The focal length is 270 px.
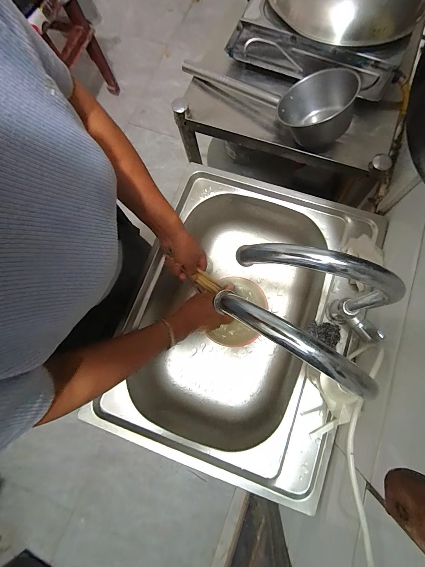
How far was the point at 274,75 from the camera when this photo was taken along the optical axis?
582mm

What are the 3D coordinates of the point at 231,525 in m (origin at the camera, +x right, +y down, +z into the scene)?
(0.090, 0.929, 1.070)

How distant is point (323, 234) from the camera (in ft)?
1.705

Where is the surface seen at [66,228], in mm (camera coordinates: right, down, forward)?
(-133, -53, 268)

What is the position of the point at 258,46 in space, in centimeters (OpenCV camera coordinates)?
(10.4, -50.5, 54.4)

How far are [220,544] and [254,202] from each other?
54.13 inches

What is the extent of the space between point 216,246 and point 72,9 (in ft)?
4.089

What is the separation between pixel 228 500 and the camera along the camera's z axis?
1.066 m

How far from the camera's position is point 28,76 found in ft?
0.757

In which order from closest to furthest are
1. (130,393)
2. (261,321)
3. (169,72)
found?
(261,321)
(130,393)
(169,72)

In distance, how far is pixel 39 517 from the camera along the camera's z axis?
1.228m

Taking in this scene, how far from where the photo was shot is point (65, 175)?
0.264 m

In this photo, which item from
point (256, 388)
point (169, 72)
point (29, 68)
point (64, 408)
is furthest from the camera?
point (169, 72)

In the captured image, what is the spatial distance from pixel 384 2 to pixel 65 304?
71.4 centimetres

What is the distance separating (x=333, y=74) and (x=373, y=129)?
0.191 meters

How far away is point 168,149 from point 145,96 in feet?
1.409

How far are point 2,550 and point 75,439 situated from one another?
490mm

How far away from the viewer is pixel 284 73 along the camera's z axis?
56.5cm

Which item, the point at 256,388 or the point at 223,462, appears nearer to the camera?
the point at 223,462

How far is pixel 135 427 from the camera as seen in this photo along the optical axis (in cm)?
49.4

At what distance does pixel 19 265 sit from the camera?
23.6cm

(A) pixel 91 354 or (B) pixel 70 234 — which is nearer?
(B) pixel 70 234
